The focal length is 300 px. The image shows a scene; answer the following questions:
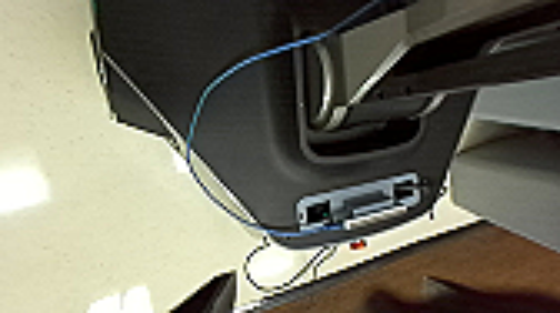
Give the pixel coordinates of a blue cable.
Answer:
[191, 151]

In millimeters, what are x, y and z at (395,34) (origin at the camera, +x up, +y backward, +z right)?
(115, -284, 108)

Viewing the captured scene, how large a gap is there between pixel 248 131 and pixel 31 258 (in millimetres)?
620

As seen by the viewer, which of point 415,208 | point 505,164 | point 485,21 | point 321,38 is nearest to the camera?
point 485,21

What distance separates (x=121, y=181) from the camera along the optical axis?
2.234ft

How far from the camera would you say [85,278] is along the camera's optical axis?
0.70 metres

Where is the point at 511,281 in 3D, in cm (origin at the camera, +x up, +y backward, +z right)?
(-54.5, -131.6, 101.0)

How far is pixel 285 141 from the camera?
41.2 cm

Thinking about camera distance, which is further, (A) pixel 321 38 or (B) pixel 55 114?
(B) pixel 55 114

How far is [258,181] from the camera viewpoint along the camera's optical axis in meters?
0.42

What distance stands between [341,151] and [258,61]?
0.585 feet

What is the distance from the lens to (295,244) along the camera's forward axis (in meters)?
0.44

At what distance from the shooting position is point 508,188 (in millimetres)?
893

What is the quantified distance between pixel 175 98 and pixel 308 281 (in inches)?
29.15

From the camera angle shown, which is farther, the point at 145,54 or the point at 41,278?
the point at 41,278

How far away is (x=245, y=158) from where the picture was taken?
0.40 meters

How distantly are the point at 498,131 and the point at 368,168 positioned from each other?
0.88m

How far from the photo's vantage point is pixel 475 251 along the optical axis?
1.21 m
